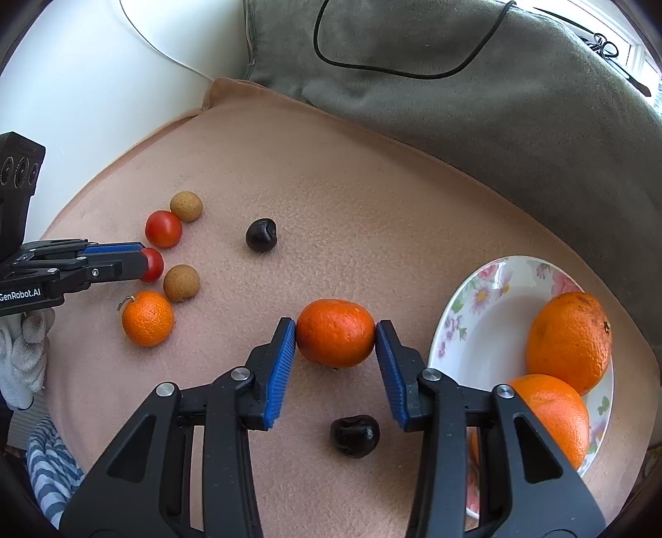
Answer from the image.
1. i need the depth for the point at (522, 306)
The point at (522, 306) sits about 14.2cm away.
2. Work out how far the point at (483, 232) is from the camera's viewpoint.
Roughly 19.1cm.
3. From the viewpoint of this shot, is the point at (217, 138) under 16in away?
yes
